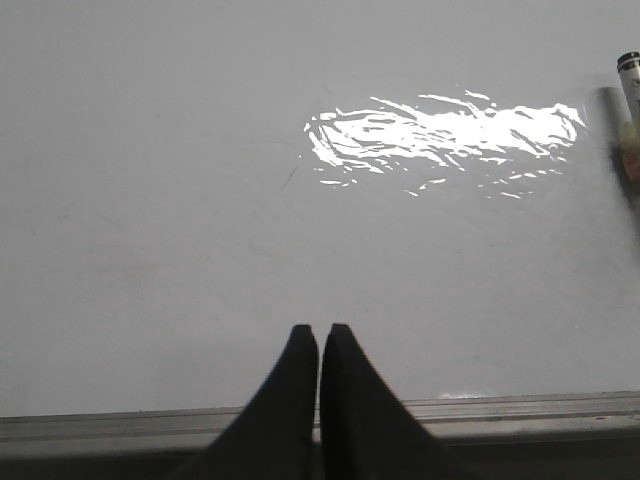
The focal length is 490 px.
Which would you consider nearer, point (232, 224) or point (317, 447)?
point (317, 447)

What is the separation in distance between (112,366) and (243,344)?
2.48 inches

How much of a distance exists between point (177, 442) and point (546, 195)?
0.777 feet

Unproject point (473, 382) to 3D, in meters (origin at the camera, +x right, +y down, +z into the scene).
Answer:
(0.077, 0.081, 0.248)

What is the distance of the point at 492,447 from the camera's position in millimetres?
235

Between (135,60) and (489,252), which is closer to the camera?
(489,252)

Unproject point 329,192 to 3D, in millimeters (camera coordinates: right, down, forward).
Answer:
(5, -16, 282)

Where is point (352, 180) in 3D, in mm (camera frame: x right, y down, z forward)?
(19, -23, 285)

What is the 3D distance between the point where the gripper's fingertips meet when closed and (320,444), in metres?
0.02

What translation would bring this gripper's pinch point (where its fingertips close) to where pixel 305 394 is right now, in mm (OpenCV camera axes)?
(-2, -4, -34)

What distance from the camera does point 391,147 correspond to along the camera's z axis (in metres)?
0.29

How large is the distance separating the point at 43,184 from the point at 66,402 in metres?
0.12

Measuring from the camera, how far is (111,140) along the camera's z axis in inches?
11.15

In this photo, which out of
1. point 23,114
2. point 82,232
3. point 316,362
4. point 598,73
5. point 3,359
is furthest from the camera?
point 598,73

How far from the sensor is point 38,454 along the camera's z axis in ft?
0.73

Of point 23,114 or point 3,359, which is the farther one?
point 23,114

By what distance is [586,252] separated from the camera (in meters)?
0.28

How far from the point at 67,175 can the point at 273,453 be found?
254mm

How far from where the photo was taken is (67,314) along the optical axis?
248mm

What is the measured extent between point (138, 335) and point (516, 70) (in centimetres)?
27.3

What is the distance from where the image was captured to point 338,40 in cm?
31.4

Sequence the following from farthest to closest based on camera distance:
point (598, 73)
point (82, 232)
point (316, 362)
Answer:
point (598, 73) > point (82, 232) > point (316, 362)

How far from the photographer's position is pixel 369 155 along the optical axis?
0.29 meters

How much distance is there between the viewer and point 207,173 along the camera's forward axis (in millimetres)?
281

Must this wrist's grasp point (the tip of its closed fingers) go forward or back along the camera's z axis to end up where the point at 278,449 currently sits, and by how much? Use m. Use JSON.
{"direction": "back", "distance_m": 0.050}

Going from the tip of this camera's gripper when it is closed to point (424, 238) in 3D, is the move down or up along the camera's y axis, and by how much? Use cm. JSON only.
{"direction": "up", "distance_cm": 2.3}
